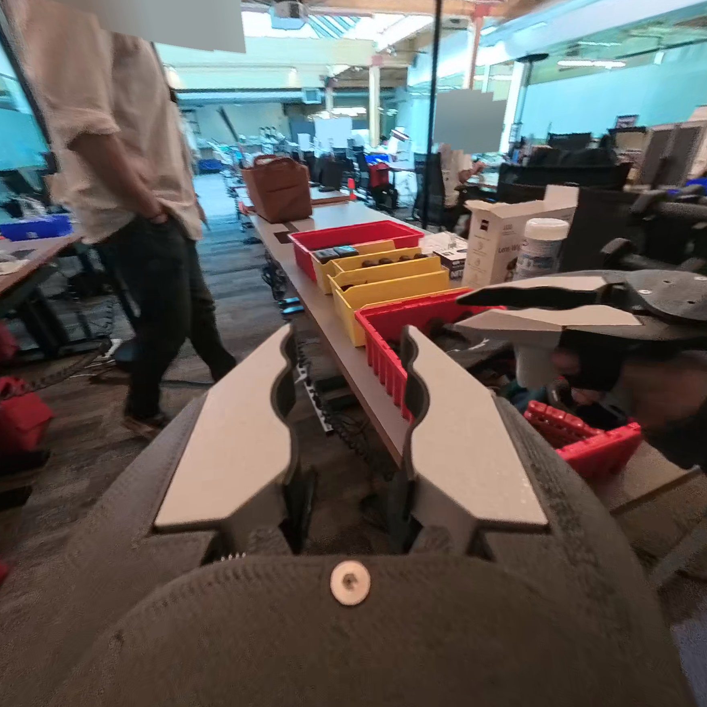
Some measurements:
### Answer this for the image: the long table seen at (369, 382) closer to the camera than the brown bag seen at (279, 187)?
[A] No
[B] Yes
[B] Yes

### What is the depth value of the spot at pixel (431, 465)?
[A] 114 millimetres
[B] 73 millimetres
[B] 73 millimetres

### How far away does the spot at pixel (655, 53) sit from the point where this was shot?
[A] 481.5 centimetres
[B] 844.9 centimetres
[A] 481.5 centimetres

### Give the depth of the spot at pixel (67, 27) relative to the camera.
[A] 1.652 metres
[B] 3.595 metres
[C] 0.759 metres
[C] 0.759 metres

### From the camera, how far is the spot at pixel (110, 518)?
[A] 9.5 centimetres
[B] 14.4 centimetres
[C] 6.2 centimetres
[C] 6.2 centimetres

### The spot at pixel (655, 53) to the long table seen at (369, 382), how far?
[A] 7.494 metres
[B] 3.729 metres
[A] 7.494 metres

